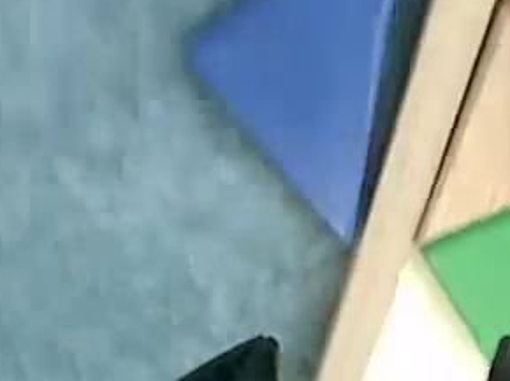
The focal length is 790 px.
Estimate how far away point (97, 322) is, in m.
0.177
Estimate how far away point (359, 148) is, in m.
0.147
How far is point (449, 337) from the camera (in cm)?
16.9
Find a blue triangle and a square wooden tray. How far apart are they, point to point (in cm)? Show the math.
Blue triangle: pixel (303, 90), depth ≈ 14.2 cm
Square wooden tray: pixel (403, 186), depth ≈ 14.9 cm
Difference in the image plane ≈ 2.5 cm
Depth difference = 14.9 − 14.2 = 0.7 cm
Total distance = √(difference in the image plane² + depth difference²) = √(2.5² + 0.7²) = 2.6 cm
